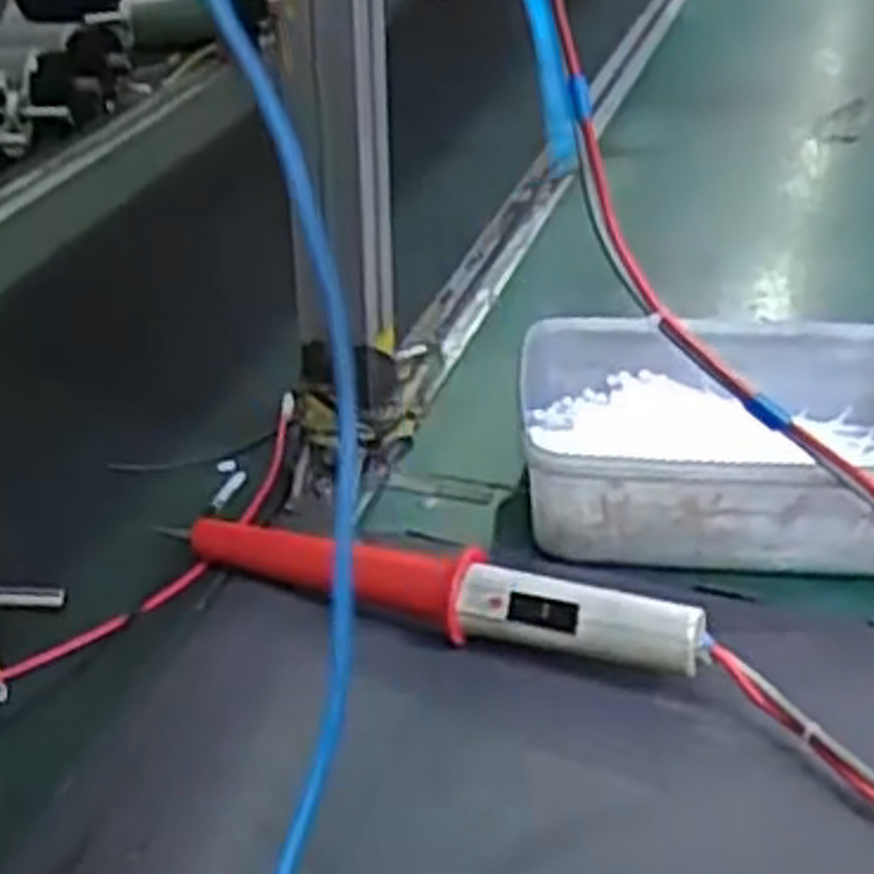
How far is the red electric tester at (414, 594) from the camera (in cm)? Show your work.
Endpoints: (196, 556), (705, 625)
Actual size: about 23.6 cm
Size in pixels = sqrt((705 - 196)^2 + (625 - 556)^2) = 514 px
Focal length: about 1340 px
Depth = focal length * actual size / size in pixels = 1340 * 23.6 / 514 = 61.5 cm
